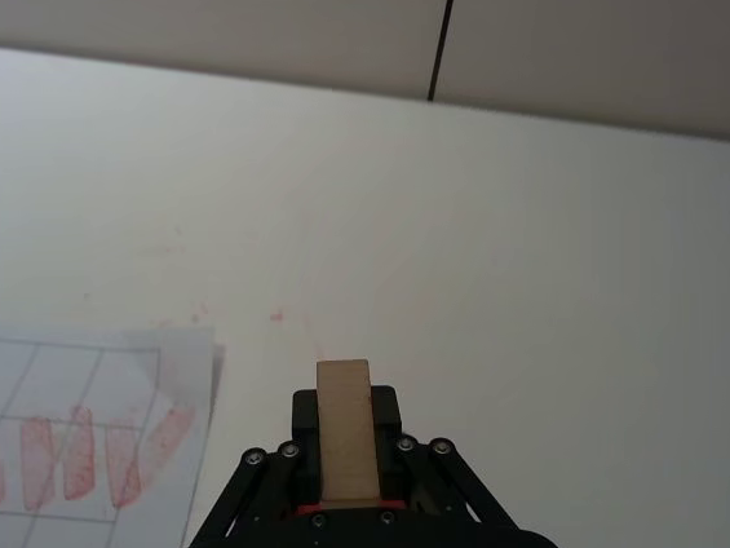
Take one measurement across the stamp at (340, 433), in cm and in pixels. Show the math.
Actual size ≈ 1.6 cm
Endpoints: (320, 435), (374, 432)
Size in the image = √((374 - 320)² + (435 - 432)²) = 54 px
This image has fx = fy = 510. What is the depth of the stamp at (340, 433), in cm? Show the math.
Distance = focal length · actual size / size in the image = 510 · 1.6 / 54 = 15.1 cm
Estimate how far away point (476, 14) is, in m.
0.336
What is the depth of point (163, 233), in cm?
30.7
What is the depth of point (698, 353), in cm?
26.9
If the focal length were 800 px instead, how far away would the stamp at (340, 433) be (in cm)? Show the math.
Distance = focal length · actual size / size in the image = 800 · 1.6 / 54 = 23.7 cm
